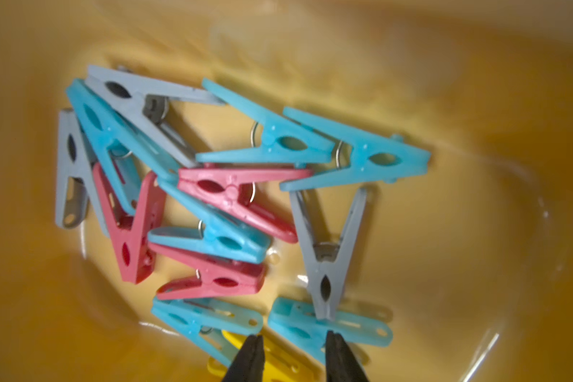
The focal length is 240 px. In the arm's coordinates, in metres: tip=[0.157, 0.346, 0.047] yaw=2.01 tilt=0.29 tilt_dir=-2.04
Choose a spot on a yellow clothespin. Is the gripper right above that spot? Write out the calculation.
Yellow clothespin: pixel (287, 377)
Going straight down, the gripper lands at: (304, 315)
Error right in the image ≈ -0.009 m
Error up in the image ≈ -0.035 m
Image right, in the arm's axes = (cos(yaw), sin(yaw)) = (cos(2.01), sin(2.01)) = (-0.425, 0.905)
Image up, in the arm's axes = (-sin(yaw), cos(yaw)) = (-0.905, -0.425)
Move = error right × image right + error up × image up = -0.009 × (-0.425, 0.905) + (-0.035) × (-0.905, -0.425) = (0.036, 0.007) m
Goal = tip + move = (0.157, 0.346) + (0.036, 0.007) = (0.193, 0.353) m
Distance to move = √(0.036² + 0.007²) = 0.037 m
Lined up (within 0.02 m)? 0.037 ≥ 0.02, so no
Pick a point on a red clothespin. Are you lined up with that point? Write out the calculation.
Red clothespin: pixel (128, 228)
Going straight down, the gripper lands at: (304, 315)
Error right in the image ≈ -0.083 m
Error up in the image ≈ 0.036 m
Image right, in the arm's axes = (cos(yaw), sin(yaw)) = (cos(2.01), sin(2.01)) = (-0.425, 0.905)
Image up, in the arm's axes = (-sin(yaw), cos(yaw)) = (-0.905, -0.425)
Move = error right × image right + error up × image up = -0.083 × (-0.425, 0.905) + 0.036 × (-0.905, -0.425) = (0.003, -0.090) m
Goal = tip + move = (0.157, 0.346) + (0.003, -0.090) = (0.160, 0.256) m
Distance to move = √(0.003² + (-0.090)²) = 0.090 m
Lined up (within 0.02 m)? 0.090 ≥ 0.02, so no
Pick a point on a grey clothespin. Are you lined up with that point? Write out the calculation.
Grey clothespin: pixel (325, 257)
Going straight down, the gripper lands at: (304, 315)
Error right in the image ≈ 0.009 m
Error up in the image ≈ 0.027 m
Image right, in the arm's axes = (cos(yaw), sin(yaw)) = (cos(2.01), sin(2.01)) = (-0.425, 0.905)
Image up, in the arm's axes = (-sin(yaw), cos(yaw)) = (-0.905, -0.425)
Move = error right × image right + error up × image up = 0.009 × (-0.425, 0.905) + 0.027 × (-0.905, -0.425) = (-0.028, -0.003) m
Goal = tip + move = (0.157, 0.346) + (-0.028, -0.003) = (0.129, 0.343) m
Distance to move = √((-0.028)² + (-0.003)²) = 0.028 m
Lined up (within 0.02 m)? 0.028 ≥ 0.02, so no
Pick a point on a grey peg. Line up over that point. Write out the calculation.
Grey peg: pixel (75, 153)
Going straight down, the gripper lands at: (304, 315)
Error right in the image ≈ -0.105 m
Error up in the image ≈ 0.067 m
Image right, in the arm's axes = (cos(yaw), sin(yaw)) = (cos(2.01), sin(2.01)) = (-0.425, 0.905)
Image up, in the arm's axes = (-sin(yaw), cos(yaw)) = (-0.905, -0.425)
Move = error right × image right + error up × image up = -0.105 × (-0.425, 0.905) + 0.067 × (-0.905, -0.425) = (-0.016, -0.123) m
Goal = tip + move = (0.157, 0.346) + (-0.016, -0.123) = (0.141, 0.223) m
Distance to move = √((-0.016)² + (-0.123)²) = 0.124 m
Lined up to begin with (within 0.02 m)? 0.124 ≥ 0.02, so no
